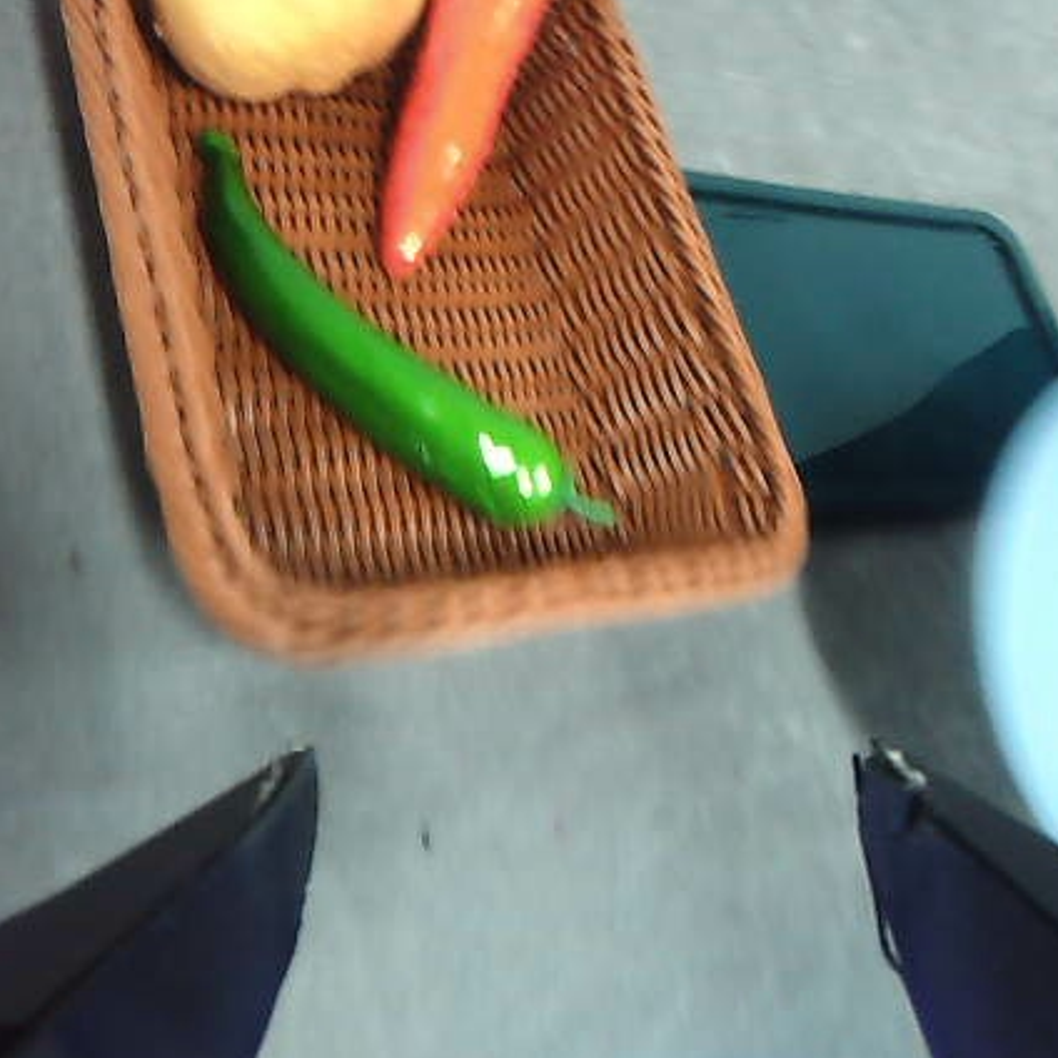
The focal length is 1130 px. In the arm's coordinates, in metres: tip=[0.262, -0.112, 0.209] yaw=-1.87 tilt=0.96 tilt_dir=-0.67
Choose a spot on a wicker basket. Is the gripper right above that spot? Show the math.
Wicker basket: pixel (712, 430)
Spot straight below the gripper: (244, 1004)
Error right in the image ≈ 0.115 m
Error up in the image ≈ 0.175 m
Image right, in the arm's axes = (cos(yaw), sin(yaw)) = (cos(-1.87), sin(-1.87)) = (-0.295, -0.956)
Image up, in the arm's axes = (-sin(yaw), cos(yaw)) = (0.956, -0.295)
Move = error right · image right + error up · image up = 0.115 · (-0.295, -0.956) + 0.175 · (0.956, -0.295) = (0.133, -0.162) m
New position = tip + move = (0.262, -0.112) + (0.133, -0.162) = (0.395, -0.274) m
Length of the move = √(0.133² + (-0.162)²) = 0.210 m
Lined up (within 0.02 m)? 0.210 ≥ 0.02, so no
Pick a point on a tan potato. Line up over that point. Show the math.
Tan potato: pixel (280, 8)
Spot straight below the gripper: (244, 1004)
Error right in the image ≈ -0.041 m (measured in the arm's xy plane; from this camera angle, the point appears right of the landing spot)
Error up in the image ≈ 0.270 m
Image right, in the arm's axes = (cos(yaw), sin(yaw)) = (cos(-1.87), sin(-1.87)) = (-0.295, -0.956)
Image up, in the arm's axes = (-sin(yaw), cos(yaw)) = (0.956, -0.295)
Move = error right · image right + error up · image up = -0.041 · (-0.295, -0.956) + 0.270 · (0.956, -0.295) = (0.270, -0.040) m
New position = tip + move = (0.262, -0.112) + (0.270, -0.040) = (0.532, -0.152) m
Length of the move = √(0.270² + (-0.040)²) = 0.273 m
Already lined up (within 0.02 m)? 0.273 ≥ 0.02, so no
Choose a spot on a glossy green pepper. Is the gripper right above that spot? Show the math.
Glossy green pepper: pixel (378, 368)
Spot straight below the gripper: (244, 1004)
Error right in the image ≈ 0.006 m
Error up in the image ≈ 0.171 m
Image right, in the arm's axes = (cos(yaw), sin(yaw)) = (cos(-1.87), sin(-1.87)) = (-0.295, -0.956)
Image up, in the arm's axes = (-sin(yaw), cos(yaw)) = (0.956, -0.295)
Move = error right · image right + error up · image up = 0.006 · (-0.295, -0.956) + 0.171 · (0.956, -0.295) = (0.162, -0.056) m
New position = tip + move = (0.262, -0.112) + (0.162, -0.056) = (0.424, -0.168) m
Length of the move = √(0.162² + (-0.056)²) = 0.171 m
Lined up (within 0.02 m)? 0.171 ≥ 0.02, so no
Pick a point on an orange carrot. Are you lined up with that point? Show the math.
Orange carrot: pixel (462, 83)
Spot straight below the gripper: (244, 1004)
Error right in the image ≈ 0.020 m
Error up in the image ≈ 0.279 m
Image right, in the arm's axes = (cos(yaw), sin(yaw)) = (cos(-1.87), sin(-1.87)) = (-0.295, -0.956)
Image up, in the arm's axes = (-sin(yaw), cos(yaw)) = (0.956, -0.295)
Move = error right · image right + error up · image up = 0.020 · (-0.295, -0.956) + 0.279 · (0.956, -0.295) = (0.261, -0.101) m
New position = tip + move = (0.262, -0.112) + (0.261, -0.101) = (0.523, -0.213) m
Length of the move = √(0.261² + (-0.101)²) = 0.280 m
Lined up (within 0.02 m)? 0.280 ≥ 0.02, so no
